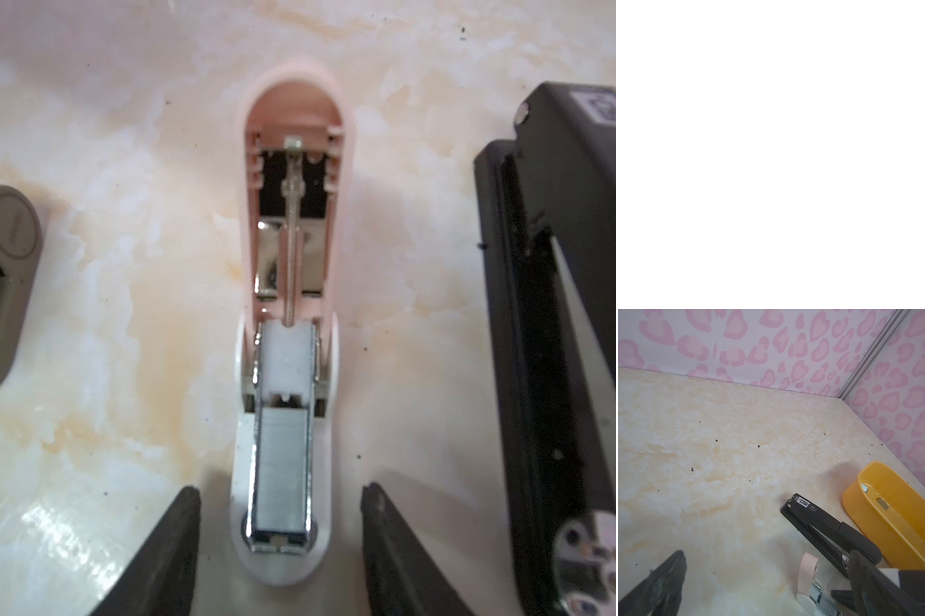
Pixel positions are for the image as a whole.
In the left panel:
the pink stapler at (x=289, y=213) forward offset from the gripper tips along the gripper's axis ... 1.6 cm
